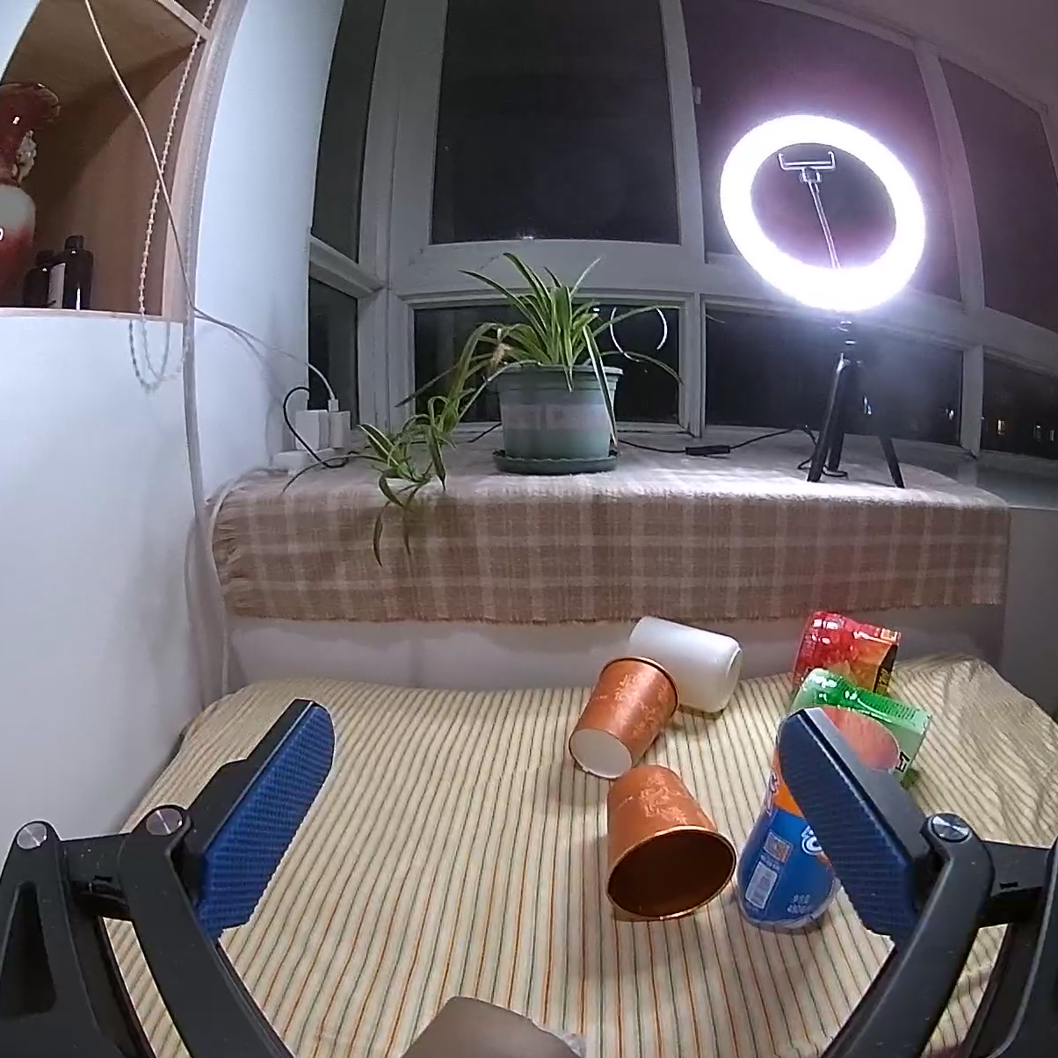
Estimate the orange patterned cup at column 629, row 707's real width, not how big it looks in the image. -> 5.9 centimetres
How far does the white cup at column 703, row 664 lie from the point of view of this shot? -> 45.0 centimetres
